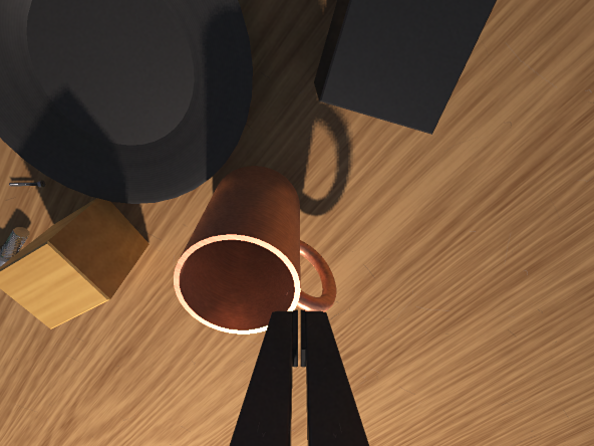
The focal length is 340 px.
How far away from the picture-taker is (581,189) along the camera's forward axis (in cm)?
26.9

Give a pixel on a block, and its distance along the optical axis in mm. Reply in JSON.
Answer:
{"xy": [400, 50], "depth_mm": 158}

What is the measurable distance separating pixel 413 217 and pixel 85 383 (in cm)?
40.3

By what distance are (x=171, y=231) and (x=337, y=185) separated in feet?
0.475

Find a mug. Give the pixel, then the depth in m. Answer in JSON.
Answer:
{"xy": [245, 269], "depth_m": 0.257}

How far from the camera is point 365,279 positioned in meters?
0.313

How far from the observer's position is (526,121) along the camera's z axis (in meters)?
0.244

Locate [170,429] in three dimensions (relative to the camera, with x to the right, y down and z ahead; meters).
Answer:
(-0.162, 0.264, 0.432)

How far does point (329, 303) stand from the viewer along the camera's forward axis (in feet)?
0.732

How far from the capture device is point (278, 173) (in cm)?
26.2

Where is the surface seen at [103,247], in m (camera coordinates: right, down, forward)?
(-0.141, 0.018, 0.247)

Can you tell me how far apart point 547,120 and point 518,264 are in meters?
0.125

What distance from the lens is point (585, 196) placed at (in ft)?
0.892

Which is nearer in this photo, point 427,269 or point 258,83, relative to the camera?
point 258,83

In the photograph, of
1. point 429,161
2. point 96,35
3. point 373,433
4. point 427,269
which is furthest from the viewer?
point 373,433

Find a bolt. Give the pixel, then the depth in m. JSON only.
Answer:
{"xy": [38, 184], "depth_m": 0.263}

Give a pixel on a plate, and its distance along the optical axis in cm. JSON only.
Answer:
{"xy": [113, 83], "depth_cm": 22.9}

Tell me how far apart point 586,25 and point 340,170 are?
0.564ft

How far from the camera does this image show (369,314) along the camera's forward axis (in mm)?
334

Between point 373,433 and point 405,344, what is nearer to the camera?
point 405,344

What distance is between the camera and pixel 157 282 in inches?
12.45
